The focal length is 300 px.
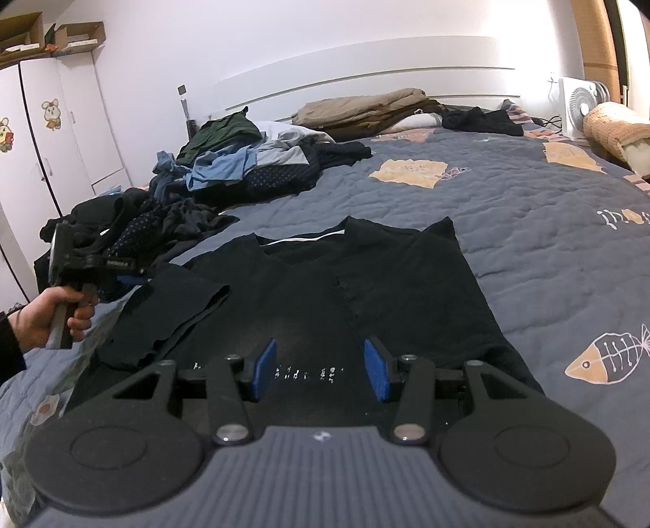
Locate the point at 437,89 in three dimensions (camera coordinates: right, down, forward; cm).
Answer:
(62.8, -98.7, 132.3)

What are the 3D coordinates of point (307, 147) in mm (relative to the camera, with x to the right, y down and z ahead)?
(-43, -398, 898)

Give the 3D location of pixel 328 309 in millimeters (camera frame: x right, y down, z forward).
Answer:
(9, 41, 349)

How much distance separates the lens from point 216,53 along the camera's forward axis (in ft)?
4.817

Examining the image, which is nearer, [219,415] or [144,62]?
[219,415]

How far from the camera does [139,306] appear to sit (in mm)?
410

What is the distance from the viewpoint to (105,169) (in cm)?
186.2

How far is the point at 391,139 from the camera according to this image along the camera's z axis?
111.2 cm

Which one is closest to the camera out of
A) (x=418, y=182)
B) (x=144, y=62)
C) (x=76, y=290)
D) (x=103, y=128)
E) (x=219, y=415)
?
(x=219, y=415)

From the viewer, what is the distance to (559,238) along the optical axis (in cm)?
34.9

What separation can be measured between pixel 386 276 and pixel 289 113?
1.544 m

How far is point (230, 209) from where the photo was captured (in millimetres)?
770

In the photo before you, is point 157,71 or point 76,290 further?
point 157,71

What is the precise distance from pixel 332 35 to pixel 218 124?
964 mm

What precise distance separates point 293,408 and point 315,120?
1.256 meters

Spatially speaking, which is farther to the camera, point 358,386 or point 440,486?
point 358,386

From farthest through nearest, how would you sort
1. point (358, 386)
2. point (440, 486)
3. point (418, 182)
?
point (418, 182) → point (358, 386) → point (440, 486)

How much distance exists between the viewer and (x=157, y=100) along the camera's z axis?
67.17 inches

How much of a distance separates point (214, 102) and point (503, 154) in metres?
1.737

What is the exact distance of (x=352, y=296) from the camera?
1.162 ft

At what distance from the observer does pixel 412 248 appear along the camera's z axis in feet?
1.241

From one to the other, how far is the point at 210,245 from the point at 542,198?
67.4 centimetres

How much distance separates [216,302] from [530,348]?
1.260 feet
